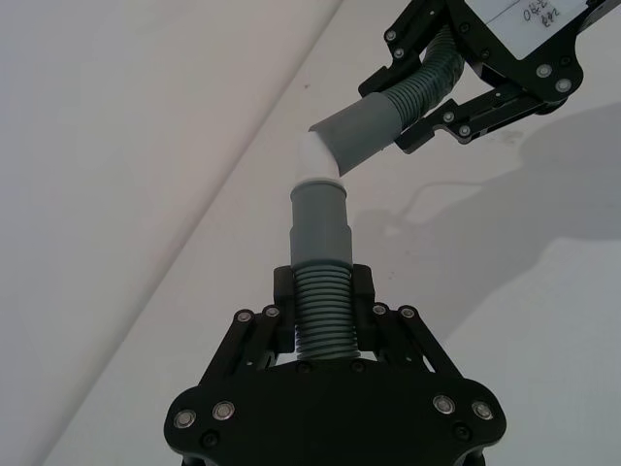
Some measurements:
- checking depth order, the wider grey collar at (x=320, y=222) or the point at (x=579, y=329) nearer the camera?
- the wider grey collar at (x=320, y=222)
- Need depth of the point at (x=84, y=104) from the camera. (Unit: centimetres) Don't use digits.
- thirty-one centimetres
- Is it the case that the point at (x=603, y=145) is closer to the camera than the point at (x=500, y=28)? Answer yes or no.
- no
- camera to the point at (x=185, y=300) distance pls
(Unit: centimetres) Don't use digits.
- thirty-one centimetres
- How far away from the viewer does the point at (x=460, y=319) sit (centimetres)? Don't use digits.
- twenty-four centimetres
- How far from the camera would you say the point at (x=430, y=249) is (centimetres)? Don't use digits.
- twenty-nine centimetres
